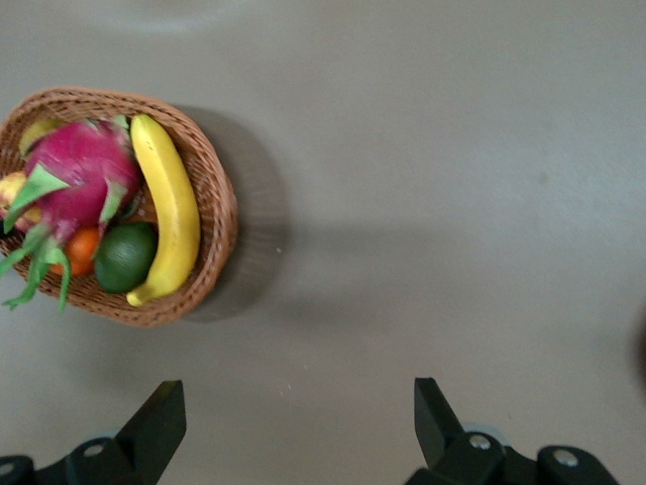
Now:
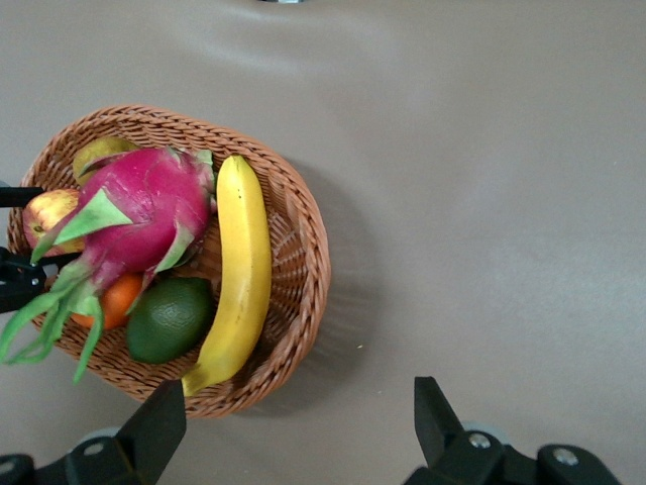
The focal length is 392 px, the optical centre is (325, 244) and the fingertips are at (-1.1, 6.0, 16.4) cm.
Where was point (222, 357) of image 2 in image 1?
[164, 274]
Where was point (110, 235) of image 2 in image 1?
[57, 199]
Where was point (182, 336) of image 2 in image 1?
[136, 267]
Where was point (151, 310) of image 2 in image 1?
[107, 251]
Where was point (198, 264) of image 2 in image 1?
[145, 211]
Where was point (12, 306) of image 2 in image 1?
out of view
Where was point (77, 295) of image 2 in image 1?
[44, 249]
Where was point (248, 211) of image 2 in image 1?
[161, 159]
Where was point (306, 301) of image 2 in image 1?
[215, 220]
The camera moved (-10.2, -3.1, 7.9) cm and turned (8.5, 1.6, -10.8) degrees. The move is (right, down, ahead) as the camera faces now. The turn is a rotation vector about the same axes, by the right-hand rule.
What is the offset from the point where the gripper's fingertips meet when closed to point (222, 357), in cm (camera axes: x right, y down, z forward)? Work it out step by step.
In image 1: (164, 274)
Lens distortion: small
Corrected for the turn = (164, 274) rotated by (-8.5, -1.6, 10.8) degrees = (140, 301)
Disparity in x = 140 - 222 = -82 px
Pixels from centre = 140 - 325 = -185 px
Depth = (focal length · move right - pixels from centre · move ahead) / disparity = (392 · (-10.2) - (-185) · 7.9) / (-82) = (-3998.4 - (-1461.5)) / (-82) = -2536.9 / (-82) = 30.9 cm
Right of the camera = (x - centre x) · depth / focal length = (222 - 325) · 30.9 / 392 = -8.1 cm
Down from the camera = (y - centre y) · depth / focal length = (357 - 244) · 30.9 / 392 = 8.9 cm
From the fingertips = (right, down, depth) - fingertips = (-8.1, 8.9, 30.9) - (-1.1, 6.0, 16.4) = (-7.0, 2.9, 14.5) cm
Between the fingers? no
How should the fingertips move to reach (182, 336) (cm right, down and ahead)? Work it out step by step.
In image 1: (136, 267)
Lens distortion: small
Corrected for the turn = (136, 267) rotated by (-8.5, -1.6, 10.8) degrees = (113, 288)
Disparity in x = 113 - 182 = -69 px
Pixels from centre = 113 - 325 = -212 px
Depth = (focal length · move right - pixels from centre · move ahead) / disparity = (392 · (-10.2) - (-212) · 7.9) / (-69) = (-3998.4 - (-1674.8)) / (-69) = -2323.6 / (-69) = 33.7 cm
Right of the camera ≈ -12.4 cm
Down from the camera ≈ 8.1 cm
From the fingertips = (right, down, depth) - fingertips = (-12.4, 8.1, 33.7) - (-1.1, 6.0, 16.4) = (-11.3, 2.1, 17.3) cm
Between the fingers? no
